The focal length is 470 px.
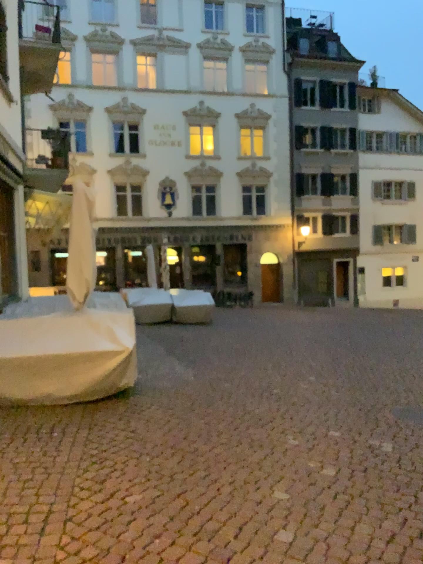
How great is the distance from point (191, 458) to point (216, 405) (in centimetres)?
139

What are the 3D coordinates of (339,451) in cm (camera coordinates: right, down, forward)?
(102, 140, 376)

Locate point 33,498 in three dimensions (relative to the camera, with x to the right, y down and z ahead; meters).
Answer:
(-1.08, 1.35, 2.89)

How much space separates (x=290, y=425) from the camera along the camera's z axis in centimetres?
439

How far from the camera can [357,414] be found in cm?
478

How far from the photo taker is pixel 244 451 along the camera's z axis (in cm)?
370

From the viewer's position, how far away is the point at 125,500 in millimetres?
2859

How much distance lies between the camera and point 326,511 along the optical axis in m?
2.78

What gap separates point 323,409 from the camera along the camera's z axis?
489 centimetres

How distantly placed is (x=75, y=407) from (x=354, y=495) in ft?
9.35

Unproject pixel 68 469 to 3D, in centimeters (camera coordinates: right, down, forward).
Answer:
(-99, 135, 329)

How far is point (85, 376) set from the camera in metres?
4.82

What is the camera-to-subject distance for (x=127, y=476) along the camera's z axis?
3197 millimetres

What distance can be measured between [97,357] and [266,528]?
288 centimetres

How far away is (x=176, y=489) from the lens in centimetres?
301
